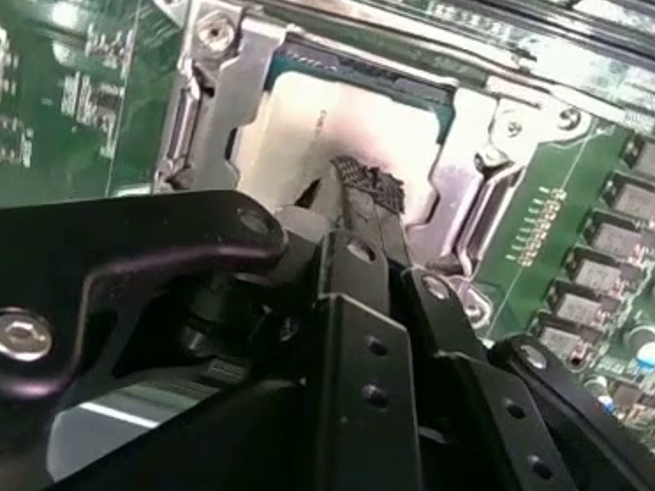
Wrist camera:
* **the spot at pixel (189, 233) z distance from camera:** 98 mm
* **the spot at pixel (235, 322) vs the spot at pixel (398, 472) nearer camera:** The spot at pixel (398, 472)
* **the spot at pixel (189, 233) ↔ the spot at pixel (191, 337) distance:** 17 mm
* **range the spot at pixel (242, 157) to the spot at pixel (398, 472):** 105 mm
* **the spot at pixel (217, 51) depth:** 154 mm
